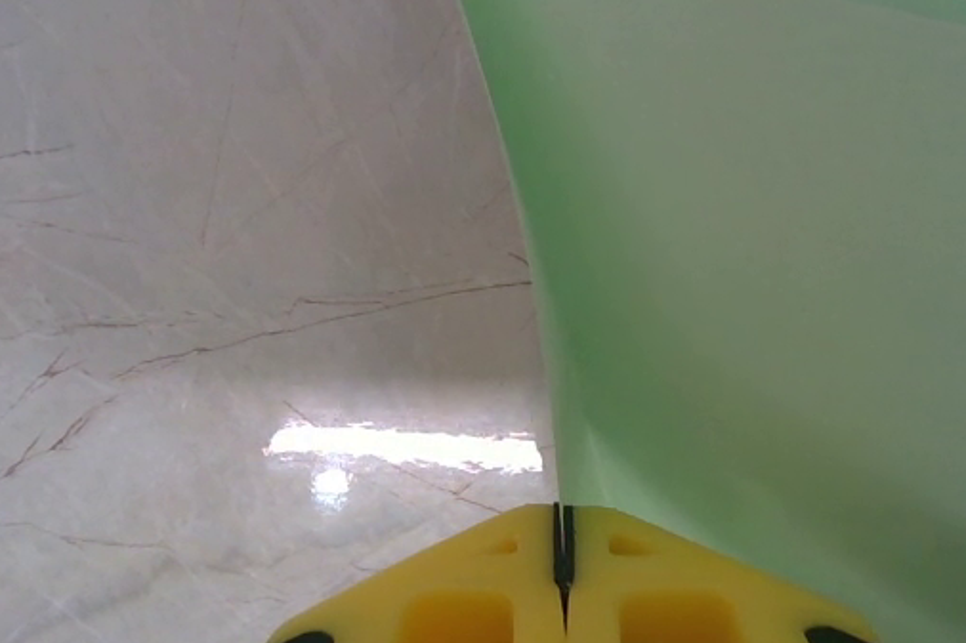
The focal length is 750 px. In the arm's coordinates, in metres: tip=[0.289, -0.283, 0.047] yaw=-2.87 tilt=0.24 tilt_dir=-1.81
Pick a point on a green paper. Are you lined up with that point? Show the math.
Green paper: pixel (858, 243)
Spot straight below the gripper: (543, 440)
Gap right in the picture ≈ 0.048 m
Gap up in the picture ≈ 0.031 m
Picture right, in the arm's axes = (cos(yaw), sin(yaw)) = (cos(-2.87), sin(-2.87)) = (-0.963, -0.268)
Picture up, in the arm's axes = (-sin(yaw), cos(yaw)) = (0.268, -0.963)
Move = gap right × picture right + gap up × picture up = 0.048 × (-0.963, -0.268) + 0.031 × (0.268, -0.963) = (-0.038, -0.043) m
Target = tip + move = (0.289, -0.283) + (-0.038, -0.043) = (0.251, -0.326) m
Distance to move = √((-0.038)² + (-0.043)²) = 0.057 m
Lined up (within 0.02 m)? 0.057 ≥ 0.02, so no
